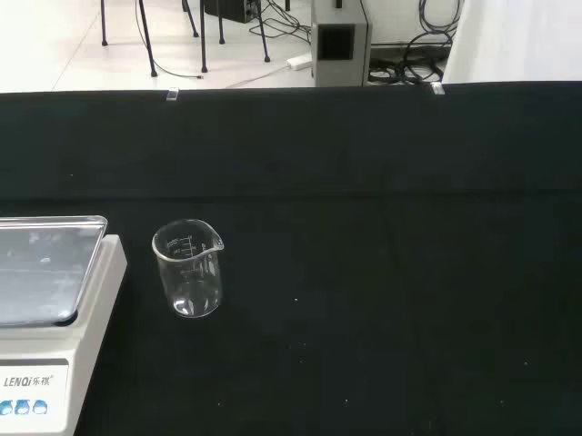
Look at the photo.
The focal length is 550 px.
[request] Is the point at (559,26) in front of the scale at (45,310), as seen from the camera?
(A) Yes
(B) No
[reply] B
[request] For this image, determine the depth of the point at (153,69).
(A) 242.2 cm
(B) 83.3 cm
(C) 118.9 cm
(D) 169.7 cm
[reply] A
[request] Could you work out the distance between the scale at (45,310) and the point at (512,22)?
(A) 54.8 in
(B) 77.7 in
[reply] A
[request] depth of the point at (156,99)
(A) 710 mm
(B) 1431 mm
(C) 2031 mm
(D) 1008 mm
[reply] D
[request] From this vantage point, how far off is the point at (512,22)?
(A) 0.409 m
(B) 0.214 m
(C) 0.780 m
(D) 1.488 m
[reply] D
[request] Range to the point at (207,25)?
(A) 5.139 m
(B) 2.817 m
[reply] B
